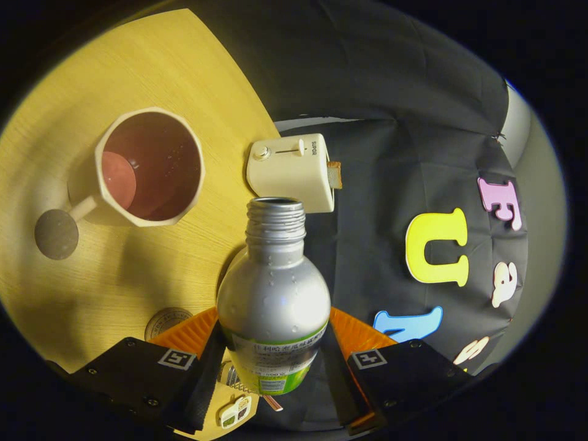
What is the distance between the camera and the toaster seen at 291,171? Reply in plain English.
Estimated at 35.2 cm.
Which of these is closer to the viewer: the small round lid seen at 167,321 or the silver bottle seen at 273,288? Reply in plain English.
That's the silver bottle.
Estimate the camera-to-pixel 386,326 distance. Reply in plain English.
Maybe 54.3 cm.
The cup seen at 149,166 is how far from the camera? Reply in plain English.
I'd estimate 13.6 cm.
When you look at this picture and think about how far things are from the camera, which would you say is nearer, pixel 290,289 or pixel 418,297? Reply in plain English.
Pixel 290,289 is the nearer one.
